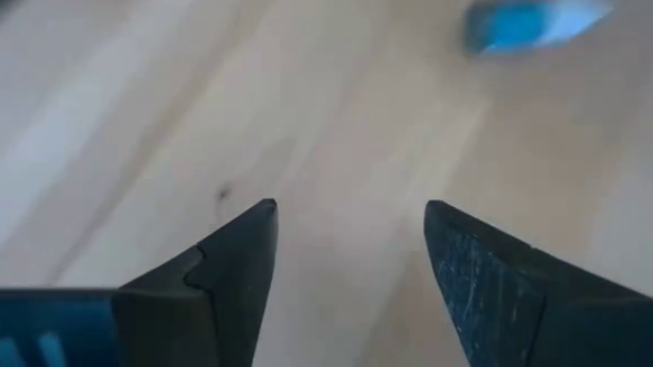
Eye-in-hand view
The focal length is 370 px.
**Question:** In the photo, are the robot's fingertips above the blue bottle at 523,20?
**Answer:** No

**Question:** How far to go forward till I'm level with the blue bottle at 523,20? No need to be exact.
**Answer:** 4 cm

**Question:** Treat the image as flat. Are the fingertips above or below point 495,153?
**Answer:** Below

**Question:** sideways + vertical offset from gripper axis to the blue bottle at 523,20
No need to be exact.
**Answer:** Right: 6 cm and up: 6 cm

